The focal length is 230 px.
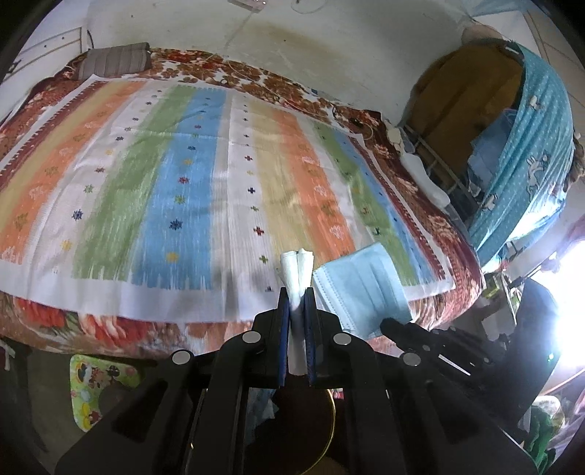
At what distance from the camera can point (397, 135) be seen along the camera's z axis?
3.871 feet

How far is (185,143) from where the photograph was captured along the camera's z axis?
1.489 ft

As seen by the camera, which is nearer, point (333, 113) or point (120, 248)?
point (120, 248)

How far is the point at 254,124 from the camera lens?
0.646 m

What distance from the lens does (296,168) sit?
0.592m

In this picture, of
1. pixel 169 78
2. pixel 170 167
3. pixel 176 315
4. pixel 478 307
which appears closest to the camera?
pixel 176 315

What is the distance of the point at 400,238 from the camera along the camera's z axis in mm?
616

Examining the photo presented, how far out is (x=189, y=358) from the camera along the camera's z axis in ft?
0.201

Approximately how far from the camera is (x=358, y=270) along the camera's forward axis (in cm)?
18.3

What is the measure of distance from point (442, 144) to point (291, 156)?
0.976m

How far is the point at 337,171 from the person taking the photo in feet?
2.280

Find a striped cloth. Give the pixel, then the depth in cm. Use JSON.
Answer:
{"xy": [190, 175], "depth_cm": 40.3}

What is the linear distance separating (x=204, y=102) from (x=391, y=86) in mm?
1141

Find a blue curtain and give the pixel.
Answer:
[530,145]

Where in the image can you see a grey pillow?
[113, 61]

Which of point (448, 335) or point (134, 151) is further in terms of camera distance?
point (134, 151)

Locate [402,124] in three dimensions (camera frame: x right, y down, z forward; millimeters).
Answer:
(736, -814, 1277)

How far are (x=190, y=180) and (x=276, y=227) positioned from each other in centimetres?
19.7

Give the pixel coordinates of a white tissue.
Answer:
(296, 270)

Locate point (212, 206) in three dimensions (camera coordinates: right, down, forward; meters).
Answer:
(-0.150, -0.062, 0.381)

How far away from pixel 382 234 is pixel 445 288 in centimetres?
28.0

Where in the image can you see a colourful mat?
(95, 387)
